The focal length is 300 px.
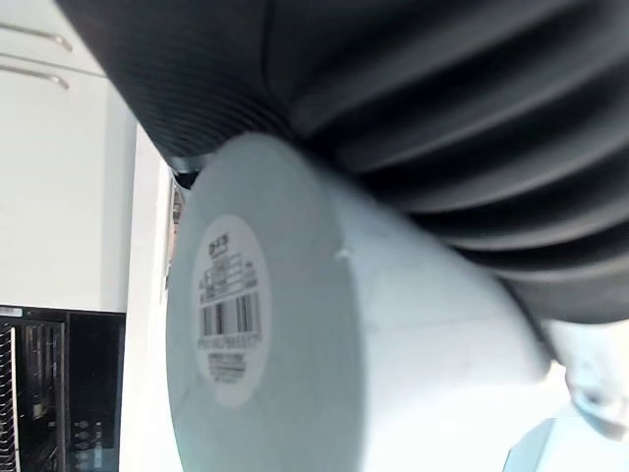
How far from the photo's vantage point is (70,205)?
498mm

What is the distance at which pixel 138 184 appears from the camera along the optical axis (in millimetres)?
483

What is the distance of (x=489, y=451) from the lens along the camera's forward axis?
62 millimetres

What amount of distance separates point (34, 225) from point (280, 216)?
0.645 m

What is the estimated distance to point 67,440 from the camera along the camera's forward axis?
1.985ft

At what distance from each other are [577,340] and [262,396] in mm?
70

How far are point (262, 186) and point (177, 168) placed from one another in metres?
0.047

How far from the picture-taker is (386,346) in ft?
0.159

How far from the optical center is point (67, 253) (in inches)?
20.30

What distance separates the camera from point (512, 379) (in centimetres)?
6.6

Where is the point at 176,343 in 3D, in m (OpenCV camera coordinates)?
(-0.048, 0.032, 0.096)

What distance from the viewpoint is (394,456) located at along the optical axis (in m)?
0.048

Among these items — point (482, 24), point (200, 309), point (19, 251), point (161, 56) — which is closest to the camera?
point (482, 24)

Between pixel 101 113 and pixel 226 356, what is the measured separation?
57.3 cm

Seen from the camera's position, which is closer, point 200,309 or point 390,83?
point 390,83

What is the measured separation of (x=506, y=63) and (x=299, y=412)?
68 millimetres

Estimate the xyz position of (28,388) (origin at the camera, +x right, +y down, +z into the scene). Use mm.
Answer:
(-575, 279, 569)

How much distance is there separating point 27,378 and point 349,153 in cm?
81.3

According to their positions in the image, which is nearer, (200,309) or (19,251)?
(200,309)

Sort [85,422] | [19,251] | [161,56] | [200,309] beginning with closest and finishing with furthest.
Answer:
[161,56]
[200,309]
[19,251]
[85,422]

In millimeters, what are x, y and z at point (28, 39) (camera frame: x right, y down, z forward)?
(-447, -310, 437)

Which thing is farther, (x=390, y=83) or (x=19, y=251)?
(x=19, y=251)

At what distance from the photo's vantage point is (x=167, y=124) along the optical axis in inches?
3.16
